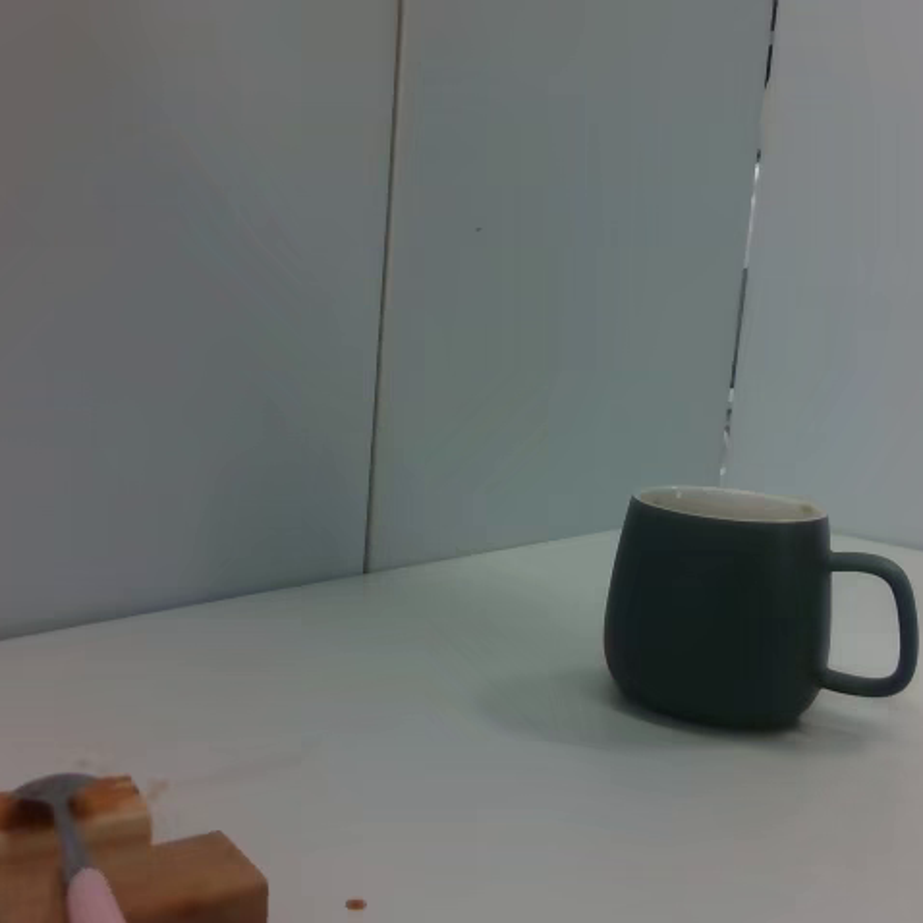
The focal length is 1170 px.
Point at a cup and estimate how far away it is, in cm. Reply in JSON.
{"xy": [719, 607], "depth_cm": 46.9}
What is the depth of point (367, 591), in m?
0.657
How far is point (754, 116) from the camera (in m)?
0.889
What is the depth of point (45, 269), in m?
0.511
